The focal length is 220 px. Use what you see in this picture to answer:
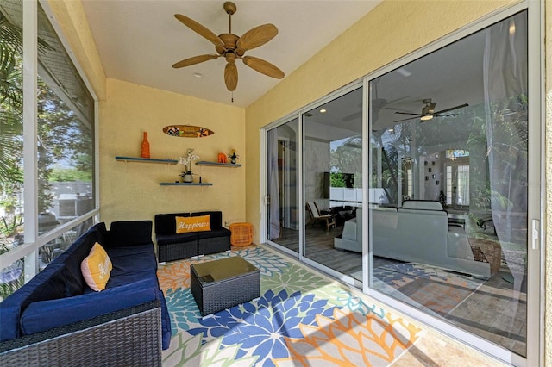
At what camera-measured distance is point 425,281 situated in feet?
7.70

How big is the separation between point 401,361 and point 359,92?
2653 millimetres

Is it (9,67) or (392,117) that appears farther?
(392,117)

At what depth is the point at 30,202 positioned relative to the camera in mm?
1496

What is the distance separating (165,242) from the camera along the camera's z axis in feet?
11.6

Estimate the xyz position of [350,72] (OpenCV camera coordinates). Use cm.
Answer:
(90, -133, 262)

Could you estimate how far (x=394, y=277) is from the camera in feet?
8.23

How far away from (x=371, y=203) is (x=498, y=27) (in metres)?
1.77

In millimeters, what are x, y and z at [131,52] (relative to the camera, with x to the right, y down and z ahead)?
(-2016, -1836, 3047)

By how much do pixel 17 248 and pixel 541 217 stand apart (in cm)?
332

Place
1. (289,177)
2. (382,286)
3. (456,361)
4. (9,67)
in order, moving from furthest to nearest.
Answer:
(289,177)
(382,286)
(456,361)
(9,67)

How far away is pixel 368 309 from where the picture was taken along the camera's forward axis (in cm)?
221

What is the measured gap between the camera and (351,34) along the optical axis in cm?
261

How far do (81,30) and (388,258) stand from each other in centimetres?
417

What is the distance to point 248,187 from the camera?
16.6 feet

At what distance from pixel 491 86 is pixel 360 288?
2298 millimetres

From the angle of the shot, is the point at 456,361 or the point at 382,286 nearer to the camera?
the point at 456,361

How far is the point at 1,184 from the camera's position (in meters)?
1.24

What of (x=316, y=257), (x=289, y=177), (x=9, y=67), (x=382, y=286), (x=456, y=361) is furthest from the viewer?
(x=289, y=177)

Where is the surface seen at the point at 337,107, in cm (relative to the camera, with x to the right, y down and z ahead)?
(87, -108, 309)

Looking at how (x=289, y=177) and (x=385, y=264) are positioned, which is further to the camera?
(x=289, y=177)

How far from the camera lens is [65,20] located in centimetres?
195

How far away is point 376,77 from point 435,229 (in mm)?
1818
